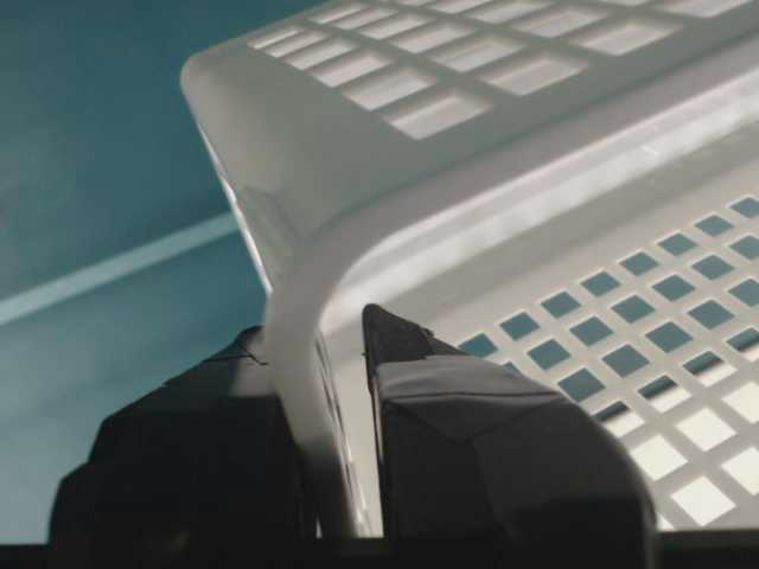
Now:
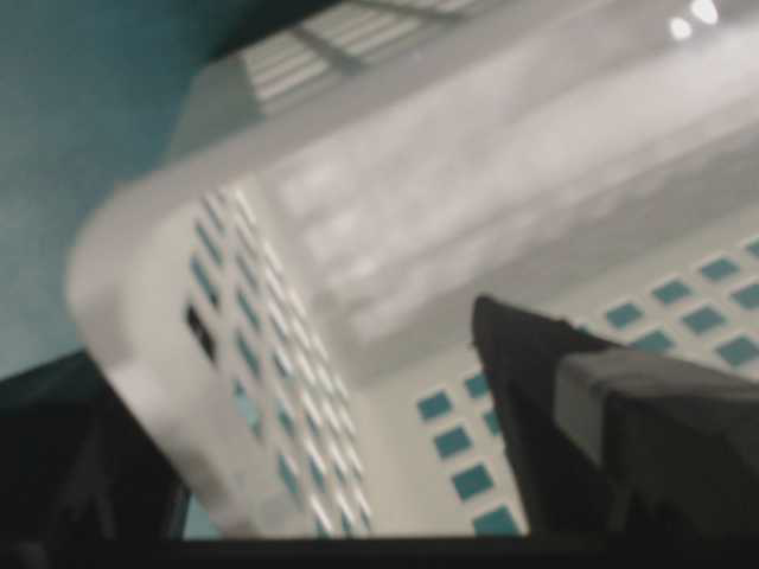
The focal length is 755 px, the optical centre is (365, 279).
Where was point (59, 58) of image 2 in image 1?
[29, 92]
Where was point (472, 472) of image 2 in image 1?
[243, 312]
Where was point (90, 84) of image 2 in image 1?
[43, 104]
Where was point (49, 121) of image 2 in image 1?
[23, 121]
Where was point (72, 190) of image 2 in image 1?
[32, 153]
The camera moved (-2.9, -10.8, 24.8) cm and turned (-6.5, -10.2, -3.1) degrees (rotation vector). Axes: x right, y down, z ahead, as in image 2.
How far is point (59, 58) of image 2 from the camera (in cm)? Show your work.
In image 1: (29, 92)
Lens distortion: small
Without the rotation = (29, 92) rotated by (6.5, 10.2, 3.1) degrees = (183, -2)
Parallax in x = 183 - 59 = 124 px
Pixels from centre = 183 - 365 = -182 px
Depth = (focal length · move right - pixels from centre · move ahead) / parallax = (755 · (-2.9) - (-182) · 24.8) / 124 = (-2189.5 - (-4513.6)) / 124 = 2324.1 / 124 = 18.7 cm
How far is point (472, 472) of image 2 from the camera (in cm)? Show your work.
In image 1: (243, 312)
Lens distortion: small
Without the rotation = (243, 312) rotated by (6.5, 10.2, 3.1) degrees = (379, 223)
Parallax in y = 223 - 472 = -249 px
Pixels from centre = 223 - 279 = -56 px
Depth = (focal length · move down - pixels from centre · move ahead) / parallax = (755 · (-10.8) - (-56) · 24.8) / (-249) = (-8154 - (-1388.8)) / (-249) = -6765.2 / (-249) = 27.2 cm
